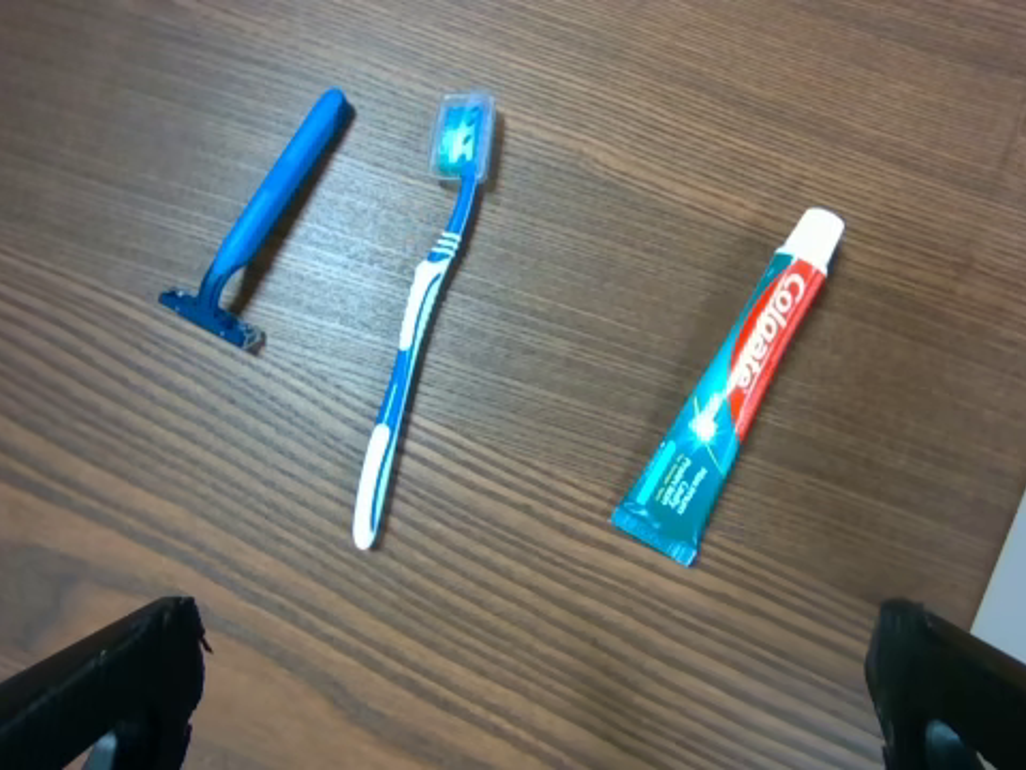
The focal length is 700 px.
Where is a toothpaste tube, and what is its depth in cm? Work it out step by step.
Position in the image: (670, 501)
Edges: (650, 543), (817, 208)
Apparent span = sqrt((817 - 650)^2 + (543 - 208)^2) = 374 px
True span: about 14.3 cm
Depth = focal length * true span / apparent span = 700 * 14.3 / 374 = 26.8 cm
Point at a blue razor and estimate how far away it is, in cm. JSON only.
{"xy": [193, 306], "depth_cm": 27.7}
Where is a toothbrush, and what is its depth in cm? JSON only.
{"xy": [460, 148], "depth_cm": 27.3}
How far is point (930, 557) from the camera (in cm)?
26.7
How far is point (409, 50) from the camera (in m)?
0.297
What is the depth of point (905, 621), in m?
0.087
